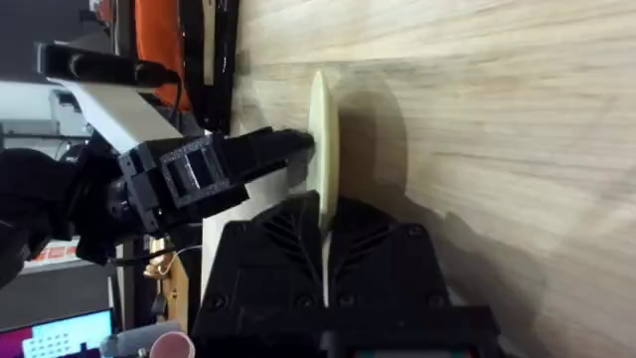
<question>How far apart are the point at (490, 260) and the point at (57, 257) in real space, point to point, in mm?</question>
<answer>Roughly 2940 millimeters.</answer>
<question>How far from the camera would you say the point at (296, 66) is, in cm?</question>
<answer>Roughly 29.8 centimeters.</answer>
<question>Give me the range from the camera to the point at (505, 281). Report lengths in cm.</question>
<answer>Roughly 14.7 centimeters.</answer>
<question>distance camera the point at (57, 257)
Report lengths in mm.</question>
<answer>Roughly 2400 millimeters.</answer>
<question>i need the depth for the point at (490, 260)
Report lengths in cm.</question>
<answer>Roughly 15.3 centimeters.</answer>
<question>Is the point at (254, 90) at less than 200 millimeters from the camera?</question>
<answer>No.</answer>
